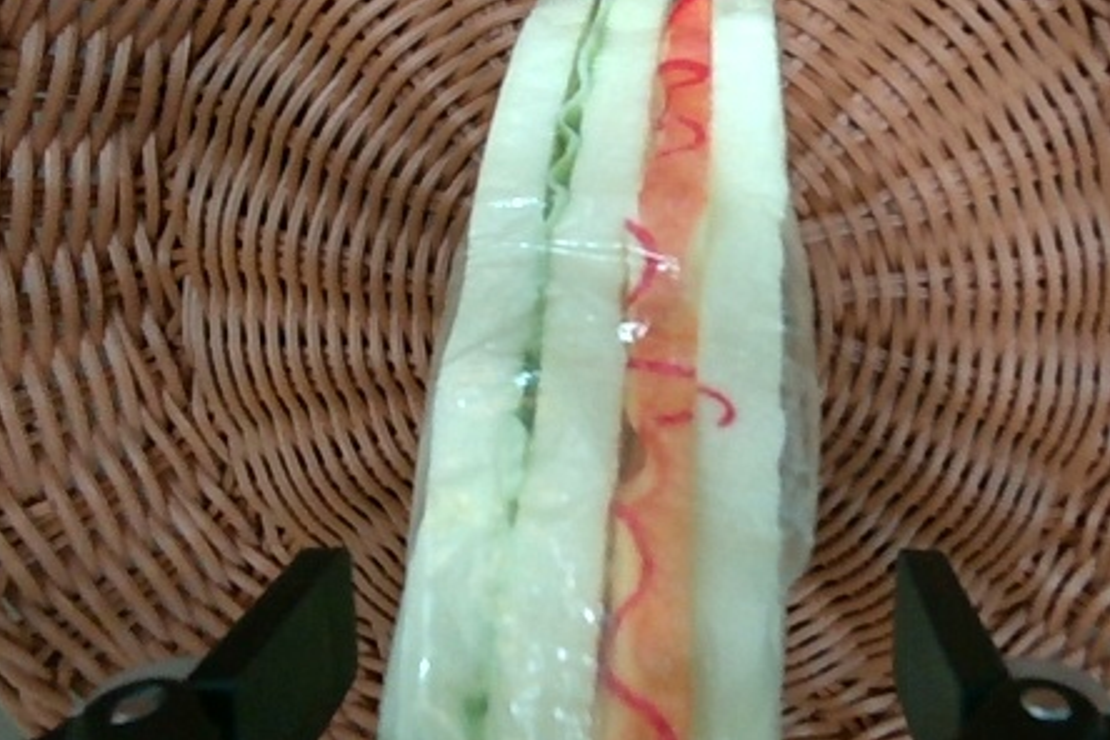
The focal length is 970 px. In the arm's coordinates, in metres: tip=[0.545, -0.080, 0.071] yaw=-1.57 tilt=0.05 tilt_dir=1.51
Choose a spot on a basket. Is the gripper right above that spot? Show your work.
Basket: pixel (1098, 148)
Going straight down, the gripper lands at: (632, 571)
Gap right in the picture ≈ 0.092 m
Gap up in the picture ≈ 0.068 m
Picture right, in the arm's axes = (cos(yaw), sin(yaw)) = (cos(-1.57), sin(-1.57)) = (0.001, -1.000)
Picture up, in the arm's axes = (-sin(yaw), cos(yaw)) = (1.000, 0.001)
Move = gap right * picture right + gap up * picture up = 0.092 * (0.001, -1.000) + 0.068 * (1.000, 0.001) = (0.068, -0.092) m
New position = tip + move = (0.545, -0.080) + (0.068, -0.092) = (0.613, -0.172) m
Length of the move = sqrt(0.068^2 + (-0.092)^2) = 0.114 m
Lined up (within 0.02 m)? 0.114 >= 0.02, so no
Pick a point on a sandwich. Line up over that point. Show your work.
Sandwich: pixel (623, 448)
Going straight down, the gripper lands at: (632, 571)
Gap right in the picture ≈ 0.003 m
Gap up in the picture ≈ 0.032 m
Picture right, in the arm's axes = (cos(yaw), sin(yaw)) = (cos(-1.57), sin(-1.57)) = (0.001, -1.000)
Picture up, in the arm's axes = (-sin(yaw), cos(yaw)) = (1.000, 0.001)
Move = gap right * picture right + gap up * picture up = 0.003 * (0.001, -1.000) + 0.032 * (1.000, 0.001) = (0.032, -0.003) m
New position = tip + move = (0.545, -0.080) + (0.032, -0.003) = (0.577, -0.083) m
Length of the move = sqrt(0.032^2 + (-0.003)^2) = 0.032 m
Lined up already (within 0.02 m)? 0.032 >= 0.02, so no
